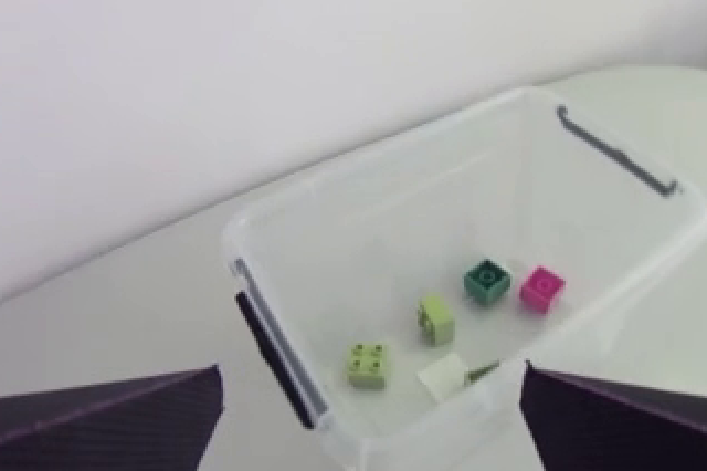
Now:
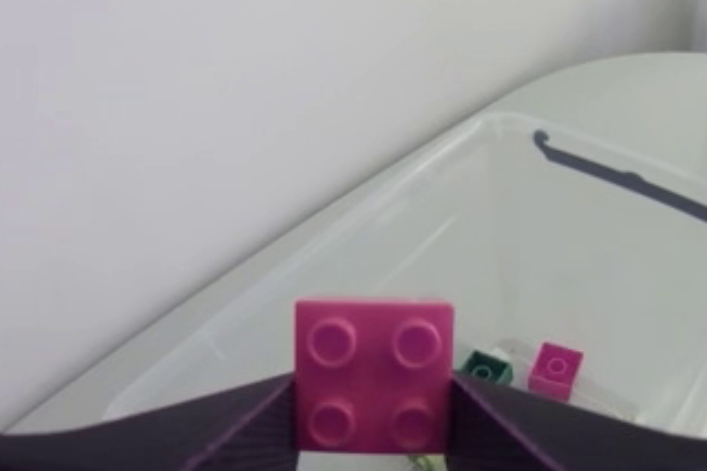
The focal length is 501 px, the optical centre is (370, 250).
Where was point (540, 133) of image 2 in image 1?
[562, 108]
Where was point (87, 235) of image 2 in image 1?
[206, 114]
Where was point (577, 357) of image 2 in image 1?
[560, 282]
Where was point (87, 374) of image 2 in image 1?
[176, 225]
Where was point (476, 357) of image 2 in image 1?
[486, 263]
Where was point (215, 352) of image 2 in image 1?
[312, 198]
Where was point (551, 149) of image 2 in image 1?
[567, 121]
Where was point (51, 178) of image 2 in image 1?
[189, 64]
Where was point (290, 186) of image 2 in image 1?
[374, 110]
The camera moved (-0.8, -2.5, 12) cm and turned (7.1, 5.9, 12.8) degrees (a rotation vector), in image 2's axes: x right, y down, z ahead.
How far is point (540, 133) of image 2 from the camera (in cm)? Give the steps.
Same point in image 1: (562, 108)
Lens distortion: too large to triangulate
Depth: about 27.2 cm
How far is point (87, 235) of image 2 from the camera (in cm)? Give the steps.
Same point in image 1: (206, 114)
Lens distortion: too large to triangulate
Depth: about 39.7 cm
